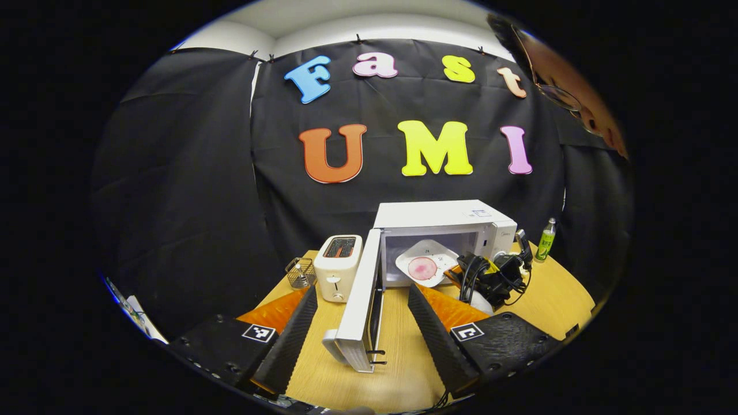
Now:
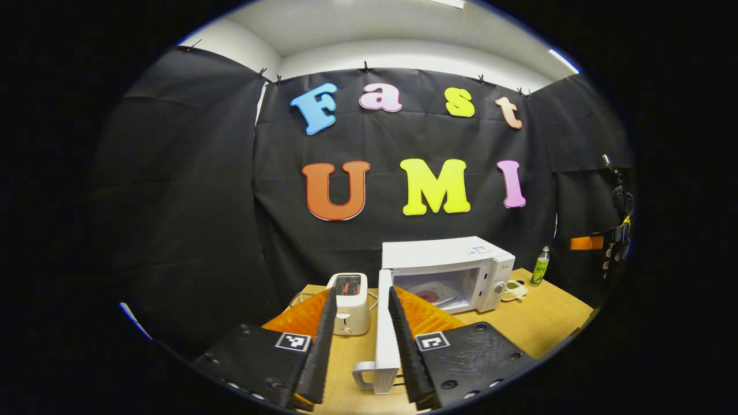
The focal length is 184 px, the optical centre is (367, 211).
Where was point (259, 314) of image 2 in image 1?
[262, 283]
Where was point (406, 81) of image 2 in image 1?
[401, 50]
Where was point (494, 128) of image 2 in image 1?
[497, 95]
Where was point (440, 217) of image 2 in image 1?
[441, 179]
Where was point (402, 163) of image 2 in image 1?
[400, 125]
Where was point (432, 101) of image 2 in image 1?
[429, 67]
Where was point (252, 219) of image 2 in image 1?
[253, 189]
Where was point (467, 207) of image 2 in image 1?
[469, 170]
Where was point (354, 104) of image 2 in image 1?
[348, 73]
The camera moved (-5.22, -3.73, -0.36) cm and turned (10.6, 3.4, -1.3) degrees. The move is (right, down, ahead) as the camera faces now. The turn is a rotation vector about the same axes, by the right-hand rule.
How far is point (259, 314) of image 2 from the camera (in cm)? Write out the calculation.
Same point in image 1: (262, 283)
Lens distortion: too large to triangulate
Depth ~ 62.9 cm
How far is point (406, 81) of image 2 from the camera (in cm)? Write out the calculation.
Same point in image 1: (401, 50)
Lens distortion: too large to triangulate
Depth ~ 75.0 cm
